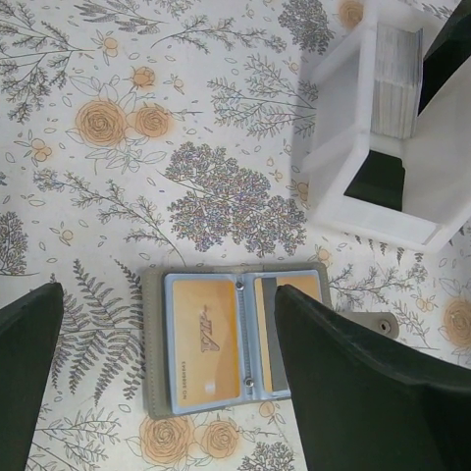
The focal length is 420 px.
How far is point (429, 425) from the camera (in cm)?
6.1
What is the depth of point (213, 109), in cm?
35.7
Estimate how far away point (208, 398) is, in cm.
29.4
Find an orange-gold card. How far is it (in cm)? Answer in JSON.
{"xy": [206, 352], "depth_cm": 29.9}
